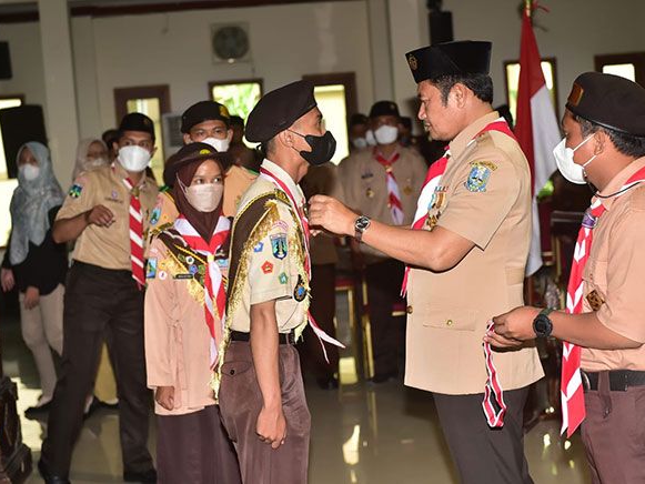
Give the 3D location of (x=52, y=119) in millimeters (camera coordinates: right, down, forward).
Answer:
(-2718, -1236, 10573)

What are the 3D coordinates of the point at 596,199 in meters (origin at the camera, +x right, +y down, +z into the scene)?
(0.66, -0.10, 2.52)

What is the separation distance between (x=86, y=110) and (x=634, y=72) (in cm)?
669

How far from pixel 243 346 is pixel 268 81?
10220 millimetres

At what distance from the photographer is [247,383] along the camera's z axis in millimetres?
2805

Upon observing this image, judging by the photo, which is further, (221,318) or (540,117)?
(540,117)

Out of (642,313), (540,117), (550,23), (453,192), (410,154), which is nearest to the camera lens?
(642,313)

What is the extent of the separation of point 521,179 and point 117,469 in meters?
3.16

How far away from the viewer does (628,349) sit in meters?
2.37

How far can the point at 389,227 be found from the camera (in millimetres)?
2683

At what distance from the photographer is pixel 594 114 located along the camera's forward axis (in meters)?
2.44

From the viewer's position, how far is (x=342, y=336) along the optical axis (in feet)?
29.5

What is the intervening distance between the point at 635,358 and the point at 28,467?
3.51m

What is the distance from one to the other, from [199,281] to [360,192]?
11.1ft

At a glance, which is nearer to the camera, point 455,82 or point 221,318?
point 455,82

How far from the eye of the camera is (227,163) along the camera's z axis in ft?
12.1

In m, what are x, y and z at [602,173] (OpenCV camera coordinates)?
(0.67, -0.16, 2.49)

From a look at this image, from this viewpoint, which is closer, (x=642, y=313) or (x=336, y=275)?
(x=642, y=313)

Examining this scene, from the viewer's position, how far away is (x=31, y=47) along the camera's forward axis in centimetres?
1259

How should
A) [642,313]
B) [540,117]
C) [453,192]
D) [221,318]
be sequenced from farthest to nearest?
[540,117] → [221,318] → [453,192] → [642,313]

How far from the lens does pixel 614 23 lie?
12.9 meters

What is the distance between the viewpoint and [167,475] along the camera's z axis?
378 cm

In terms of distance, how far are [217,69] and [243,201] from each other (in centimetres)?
1029
